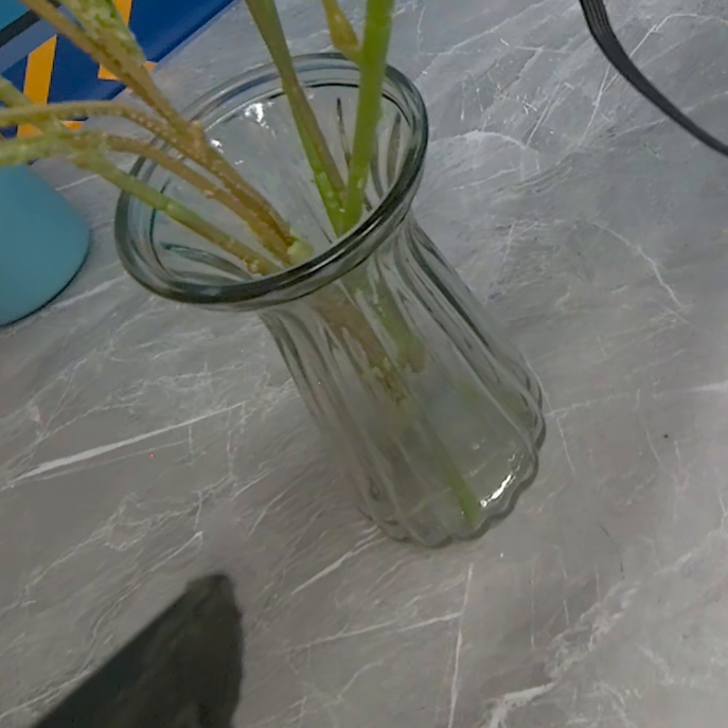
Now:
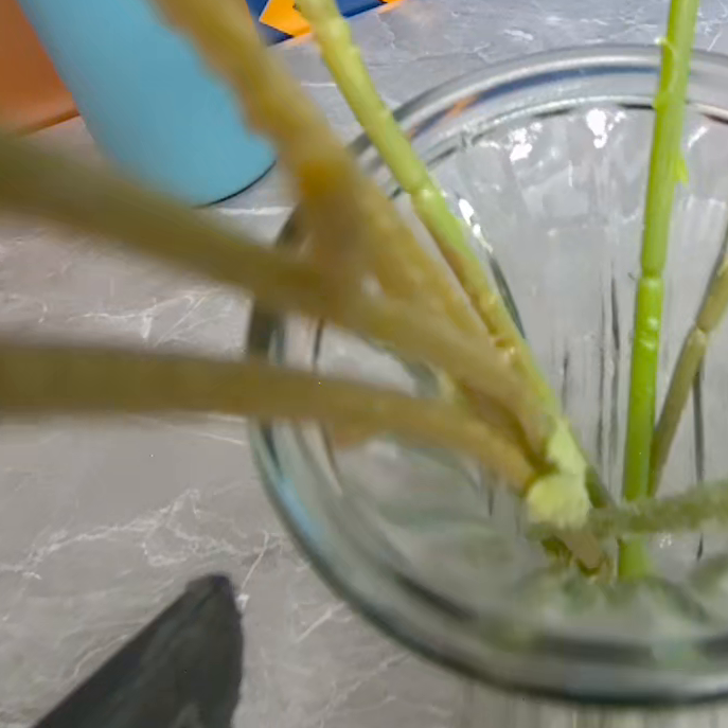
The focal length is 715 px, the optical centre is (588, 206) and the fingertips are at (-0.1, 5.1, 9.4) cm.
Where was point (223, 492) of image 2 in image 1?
[153, 484]
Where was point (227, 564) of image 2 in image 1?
[176, 524]
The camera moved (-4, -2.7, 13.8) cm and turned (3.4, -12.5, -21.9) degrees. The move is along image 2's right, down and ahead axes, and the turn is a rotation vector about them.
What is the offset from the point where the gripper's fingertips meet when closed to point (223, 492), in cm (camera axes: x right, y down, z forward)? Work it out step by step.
In image 1: (153, 484)
Lens distortion: small
With the camera's turn undone = (153, 484) rotated by (-3.4, 12.5, 21.9) degrees = (266, 360)
Shift in y = 360 - 492 = -132 px
Pixels from centre = 360 - 206 = 154 px
Depth = (focal length × move down - pixels from centre × move ahead) / shift = (715 × (-2.7) - 154 × 13.8) / (-132) = (-1930.5 - 2125.2) / (-132) = -4055.7 / (-132) = 30.7 cm
Right of the camera ≈ -15.6 cm
Down from the camera ≈ 11.5 cm
From the fingertips = (right, down, depth) - fingertips = (-15.6, 11.5, 30.7) - (-0.1, 5.1, 9.4) = (-15.5, 6.4, 21.3) cm
Would closing now pinch that exact spot? no
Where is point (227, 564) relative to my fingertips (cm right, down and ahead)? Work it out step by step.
In image 1: (176, 524)
Lens distortion: small
With the camera's turn undone = (176, 524) rotated by (-3.4, 12.5, 21.9) degrees = (269, 402)
Shift in y = 402 - 564 = -162 px
Pixels from centre = 402 - 206 = 196 px
Depth = (focal length × move down - pixels from centre × move ahead) / shift = (715 × (-2.7) - 196 × 13.8) / (-162) = (-1930.5 - 2704.8) / (-162) = -4635.3 / (-162) = 28.6 cm
Right of the camera ≈ -14.5 cm
Down from the camera ≈ 13.4 cm
From the fingertips = (right, down, depth) - fingertips = (-14.5, 13.4, 28.6) - (-0.1, 5.1, 9.4) = (-14.4, 8.3, 19.2) cm
Would closing now pinch that exact spot? no
